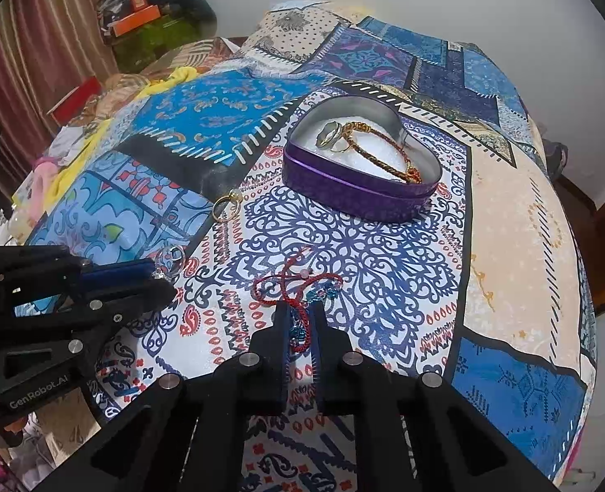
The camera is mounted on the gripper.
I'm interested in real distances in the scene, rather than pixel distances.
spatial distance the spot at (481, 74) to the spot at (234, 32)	150.8 cm.
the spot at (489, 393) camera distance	9.0 cm.
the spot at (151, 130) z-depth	19.2 cm.
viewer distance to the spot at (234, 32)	117.8 cm.
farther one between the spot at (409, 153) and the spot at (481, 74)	The spot at (481, 74).
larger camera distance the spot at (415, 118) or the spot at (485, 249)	The spot at (415, 118).
